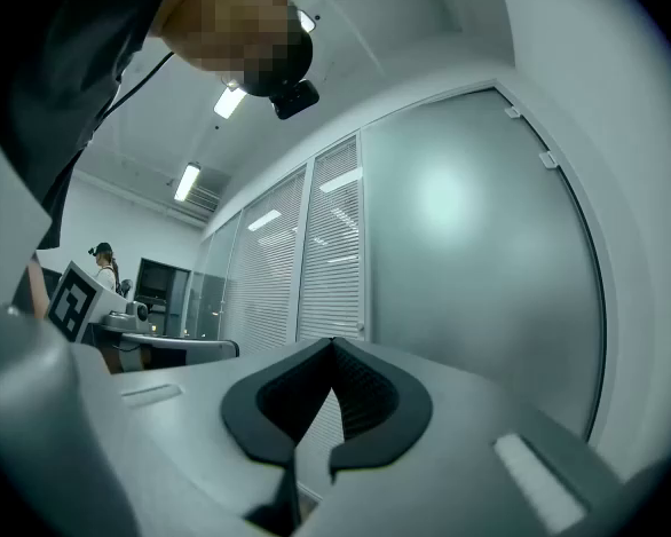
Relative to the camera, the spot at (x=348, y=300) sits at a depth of 73.6 centimeters.
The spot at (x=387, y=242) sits 66.7 centimeters from the camera.
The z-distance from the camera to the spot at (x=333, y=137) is 101.6 centimeters.
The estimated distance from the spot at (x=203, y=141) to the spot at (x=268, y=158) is 143.2 centimeters.
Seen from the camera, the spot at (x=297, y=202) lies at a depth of 114.2 centimeters.
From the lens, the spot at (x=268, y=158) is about 168.5 centimeters away.
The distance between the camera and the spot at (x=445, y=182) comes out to 55.0 centimeters.
